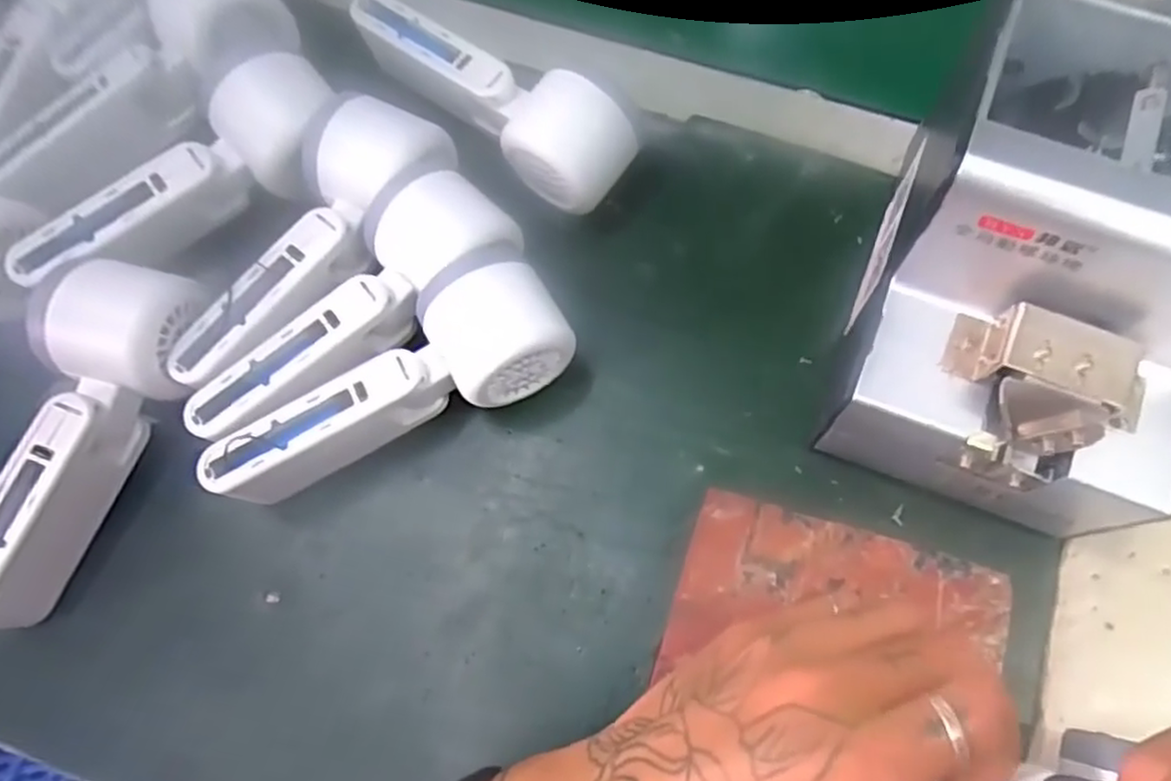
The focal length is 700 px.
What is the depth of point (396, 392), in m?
0.293
